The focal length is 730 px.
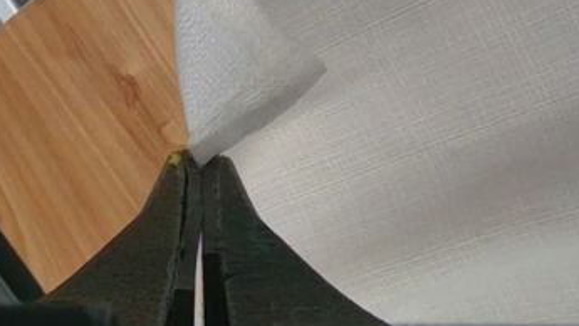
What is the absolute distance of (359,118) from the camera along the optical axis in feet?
0.70

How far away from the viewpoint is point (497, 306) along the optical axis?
0.23m

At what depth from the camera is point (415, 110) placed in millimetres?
208

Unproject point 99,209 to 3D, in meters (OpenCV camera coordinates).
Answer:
(-0.068, 0.016, 0.256)

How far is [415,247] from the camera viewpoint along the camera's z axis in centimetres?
22.7

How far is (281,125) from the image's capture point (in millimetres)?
221

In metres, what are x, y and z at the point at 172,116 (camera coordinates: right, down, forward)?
(-0.038, -0.015, 0.231)

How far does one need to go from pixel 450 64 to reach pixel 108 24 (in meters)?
0.10

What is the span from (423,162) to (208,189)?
106 millimetres

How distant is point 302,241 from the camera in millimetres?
237

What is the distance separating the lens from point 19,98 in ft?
0.80

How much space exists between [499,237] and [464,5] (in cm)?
6.9

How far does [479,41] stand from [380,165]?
4.7 centimetres

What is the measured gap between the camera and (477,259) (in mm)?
223

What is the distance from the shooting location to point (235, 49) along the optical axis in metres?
0.15

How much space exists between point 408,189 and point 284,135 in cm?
4.0

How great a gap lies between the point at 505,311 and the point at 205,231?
151mm

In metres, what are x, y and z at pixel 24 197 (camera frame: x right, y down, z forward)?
(-0.099, 0.013, 0.264)
